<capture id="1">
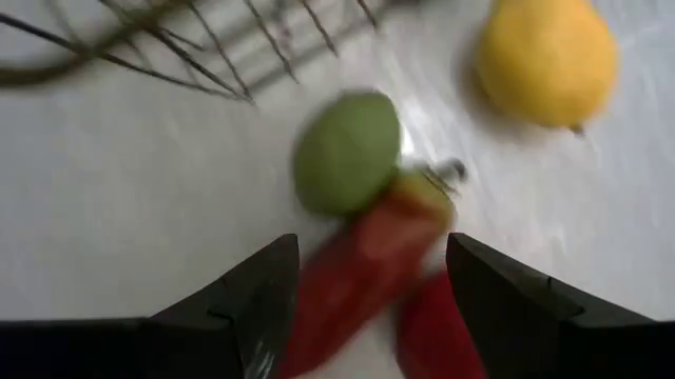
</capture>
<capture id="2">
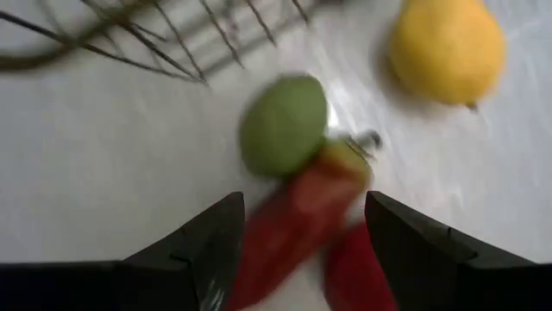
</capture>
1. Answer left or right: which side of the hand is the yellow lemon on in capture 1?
right
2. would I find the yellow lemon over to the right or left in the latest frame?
right
